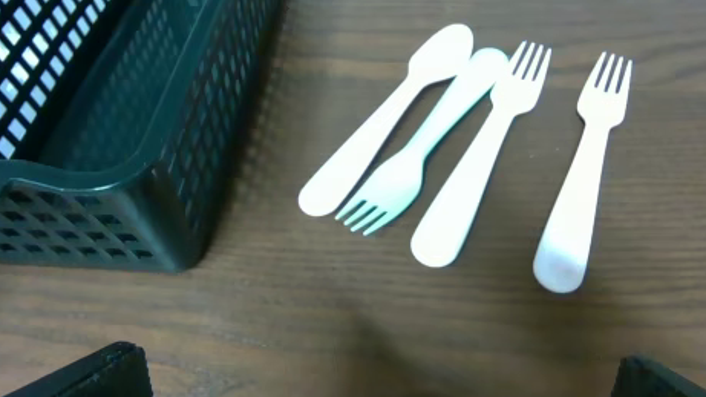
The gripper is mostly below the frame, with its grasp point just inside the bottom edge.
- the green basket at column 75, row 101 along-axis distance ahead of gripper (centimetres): 21.2
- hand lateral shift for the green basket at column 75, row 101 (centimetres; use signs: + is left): +17.6
